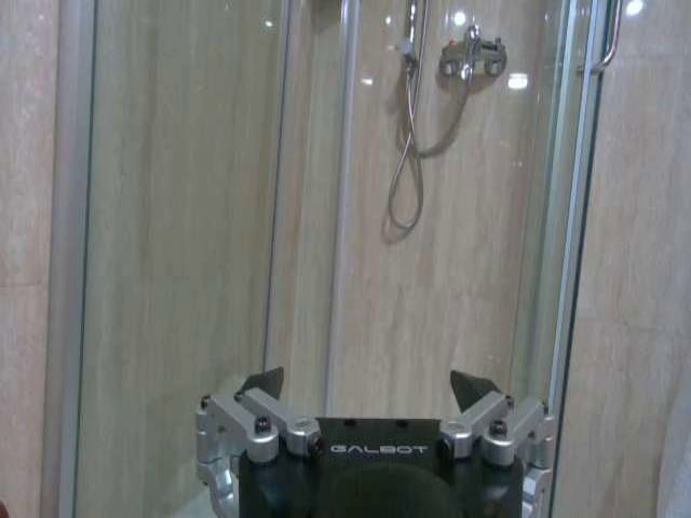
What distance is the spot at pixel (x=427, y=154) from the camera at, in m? 1.251
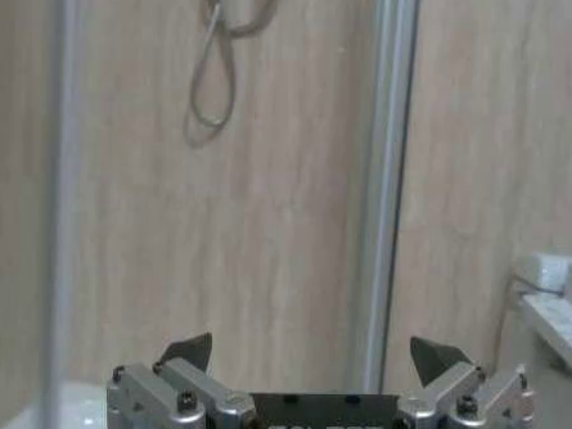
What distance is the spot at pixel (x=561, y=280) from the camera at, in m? 0.967
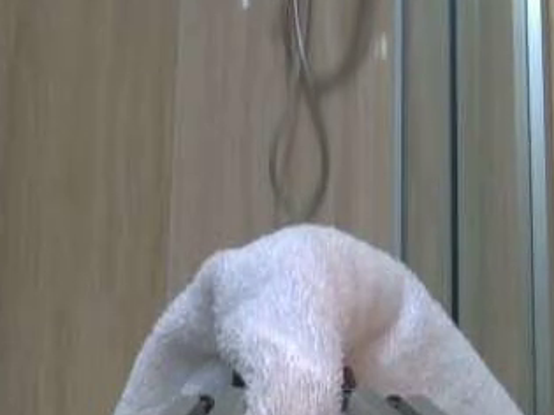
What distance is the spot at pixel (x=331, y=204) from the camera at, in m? 1.203
